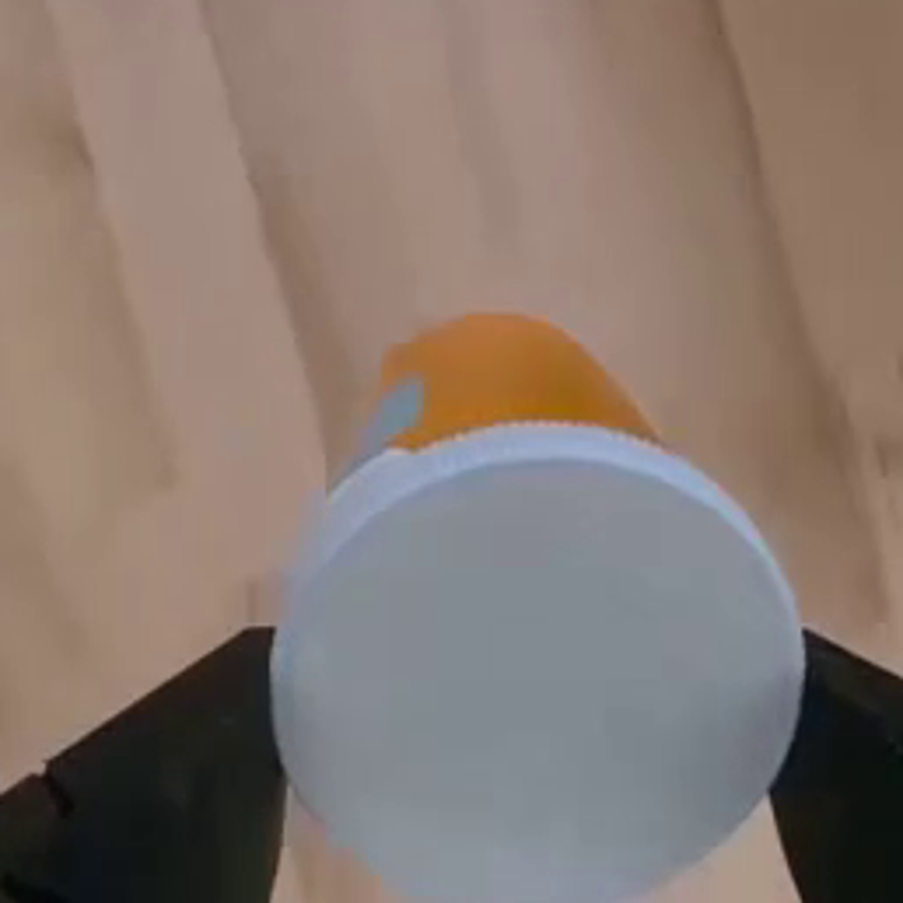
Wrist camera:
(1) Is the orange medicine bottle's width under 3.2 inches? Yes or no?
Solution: yes
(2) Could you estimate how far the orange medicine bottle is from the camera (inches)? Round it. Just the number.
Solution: 4
